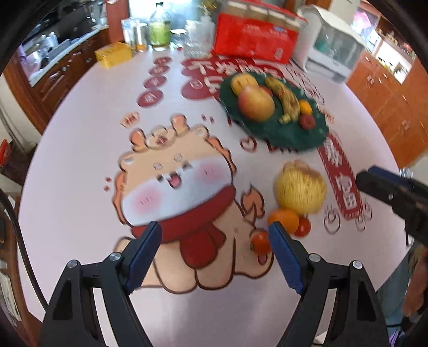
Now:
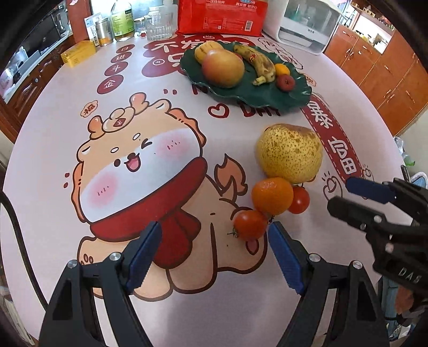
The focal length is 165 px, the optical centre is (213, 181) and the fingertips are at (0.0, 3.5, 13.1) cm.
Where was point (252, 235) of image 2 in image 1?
[264, 250]
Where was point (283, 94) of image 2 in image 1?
[303, 133]
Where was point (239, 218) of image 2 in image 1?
[256, 236]
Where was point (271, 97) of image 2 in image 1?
[293, 136]
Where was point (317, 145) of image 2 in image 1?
[322, 188]
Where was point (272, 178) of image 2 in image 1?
[284, 208]
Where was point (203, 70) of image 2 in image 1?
[239, 105]
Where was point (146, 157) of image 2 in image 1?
[187, 178]
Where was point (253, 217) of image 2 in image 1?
[266, 236]
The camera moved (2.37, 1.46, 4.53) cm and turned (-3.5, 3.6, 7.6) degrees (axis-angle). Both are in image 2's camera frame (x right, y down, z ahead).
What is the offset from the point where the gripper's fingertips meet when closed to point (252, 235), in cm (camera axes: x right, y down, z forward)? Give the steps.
Same point in image 1: (264, 250)
Lens distortion: too large to triangulate
Depth by eye ≈ 13.2 cm
Right of the camera ≈ 3.4 cm
Down from the camera ≈ 4.6 cm
From the fingertips = (right, down, depth) - fingertips = (3.4, 4.6, 13.2) - (0.0, 3.5, 13.1) = (3.4, 1.1, 0.1) cm
Is that point where the fingertips would close? maybe
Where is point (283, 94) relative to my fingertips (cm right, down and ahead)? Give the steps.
Same point in image 1: (303, 133)
Lens distortion: too large to triangulate
Depth by eye ≈ 23.2 cm
Right of the camera ≈ 11.8 cm
Down from the camera ≈ -14.6 cm
From the fingertips = (right, down, depth) - fingertips = (11.8, -14.6, 23.2) - (0.0, 3.5, 13.1) = (11.8, -18.1, 10.1) cm
Is that point where the fingertips would close? no
